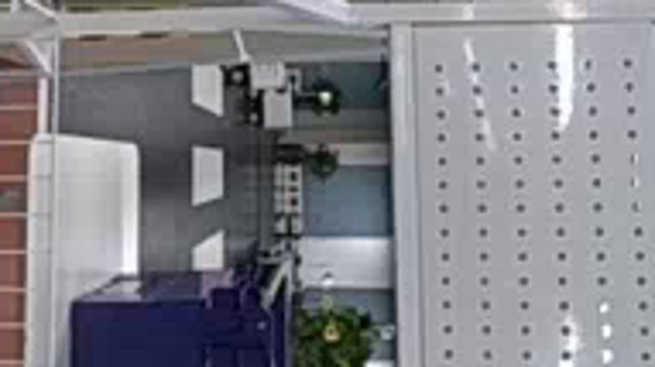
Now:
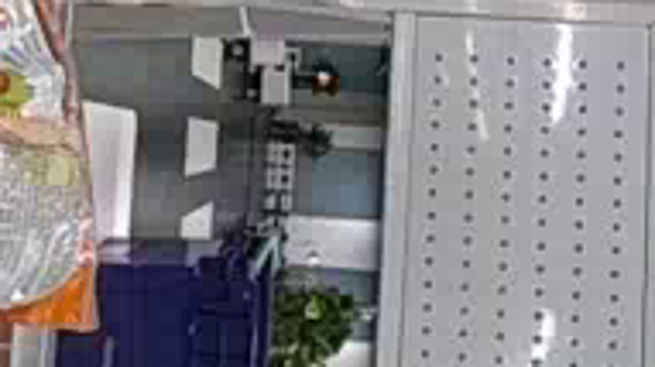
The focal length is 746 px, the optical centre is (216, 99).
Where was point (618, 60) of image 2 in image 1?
[625, 57]
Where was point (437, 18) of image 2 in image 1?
[433, 29]
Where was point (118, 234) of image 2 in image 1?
[127, 272]
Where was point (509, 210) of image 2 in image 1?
[524, 221]
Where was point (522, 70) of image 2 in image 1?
[527, 75]
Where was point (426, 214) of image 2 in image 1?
[439, 230]
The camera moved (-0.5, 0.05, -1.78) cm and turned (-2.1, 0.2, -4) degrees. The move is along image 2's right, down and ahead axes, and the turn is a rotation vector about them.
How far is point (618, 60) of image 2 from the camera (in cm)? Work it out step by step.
In image 1: (625, 57)
Lens distortion: small
Without the rotation = (625, 57) rotated by (2.1, -0.2, 4) degrees = (625, 58)
Parallax in x = 625 - 618 = 7 px, too small to triangulate
Estimated depth ≈ 51.5 cm
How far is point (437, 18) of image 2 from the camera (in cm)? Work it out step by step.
In image 1: (433, 29)
Lens distortion: small
Without the rotation = (433, 29) rotated by (2.1, -0.2, 4) degrees = (436, 17)
Parallax in x = 436 - 437 = -1 px, too small to triangulate
Estimated depth ≈ 53.4 cm
